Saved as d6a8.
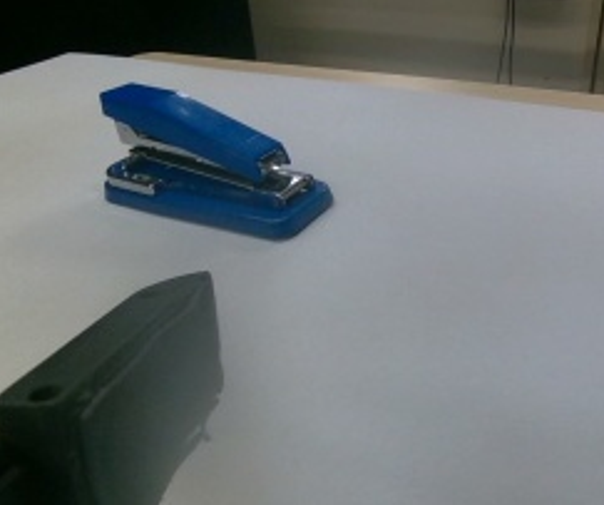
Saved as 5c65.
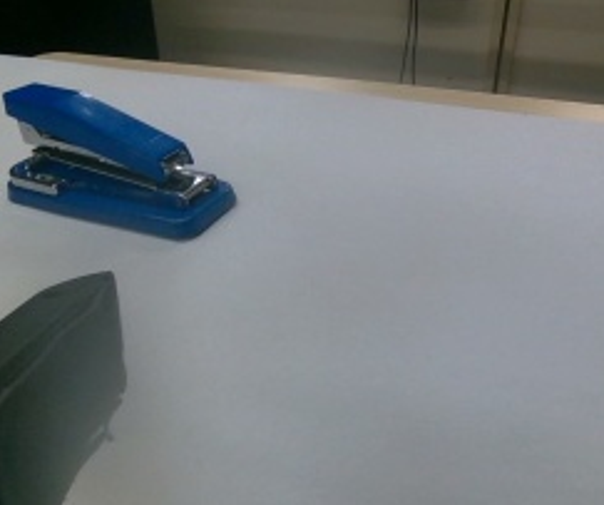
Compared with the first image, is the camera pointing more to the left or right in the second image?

Right

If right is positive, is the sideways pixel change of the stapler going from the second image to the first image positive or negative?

Positive

